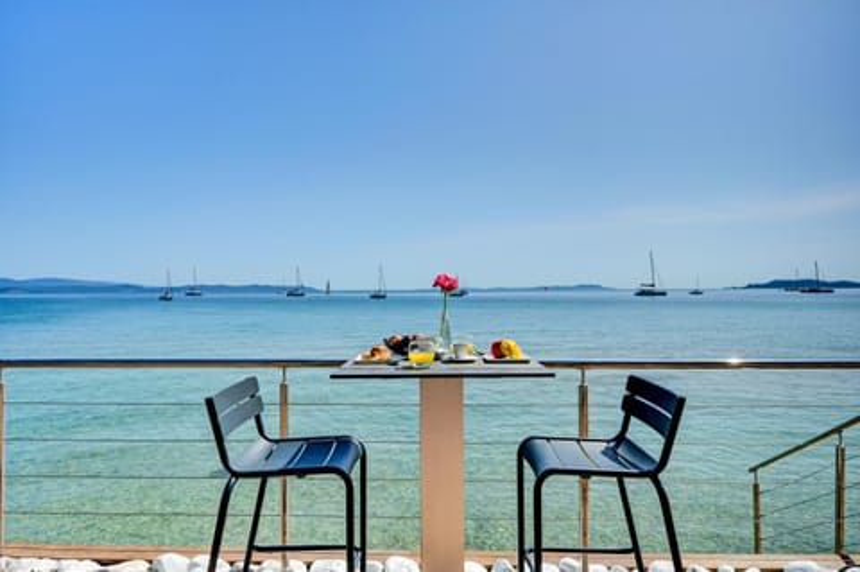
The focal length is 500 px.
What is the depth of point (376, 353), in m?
1.595
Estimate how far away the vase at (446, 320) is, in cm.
184.8
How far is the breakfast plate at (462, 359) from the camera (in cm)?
155.0
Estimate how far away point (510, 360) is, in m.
1.519
